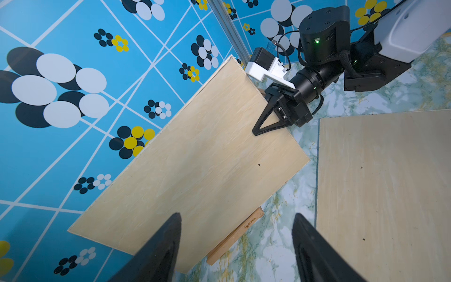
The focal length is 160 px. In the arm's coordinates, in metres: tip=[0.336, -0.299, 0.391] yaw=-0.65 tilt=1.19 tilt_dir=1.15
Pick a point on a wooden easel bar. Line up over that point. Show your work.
Wooden easel bar: pixel (235, 235)
Spot straight below the gripper: (318, 250)
Offset right in the picture ≈ -0.203 m
Offset up in the picture ≈ 0.038 m
Picture right, in the arm's axes = (cos(yaw), sin(yaw)) = (cos(-0.65), sin(-0.65)) = (0.796, -0.605)
Picture up, in the arm's axes = (-sin(yaw), cos(yaw)) = (0.605, 0.796)
Move = offset right × picture right + offset up × picture up = -0.203 × (0.796, -0.605) + 0.038 × (0.605, 0.796) = (-0.139, 0.153) m
Target = tip + move = (0.336, -0.299) + (-0.139, 0.153) = (0.197, -0.146) m
Length of the move = √((-0.139)² + 0.153²) = 0.207 m
Already lined up (within 0.02 m)? 0.207 ≥ 0.02, so no
